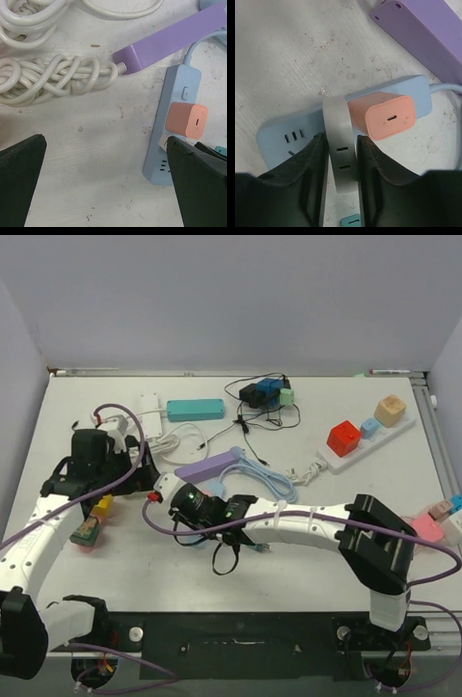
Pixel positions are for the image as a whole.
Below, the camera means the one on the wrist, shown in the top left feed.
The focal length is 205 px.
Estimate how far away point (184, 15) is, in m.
0.304
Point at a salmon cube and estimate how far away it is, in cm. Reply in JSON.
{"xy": [186, 120], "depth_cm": 24.4}
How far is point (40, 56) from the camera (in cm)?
24.4
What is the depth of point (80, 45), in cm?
25.8
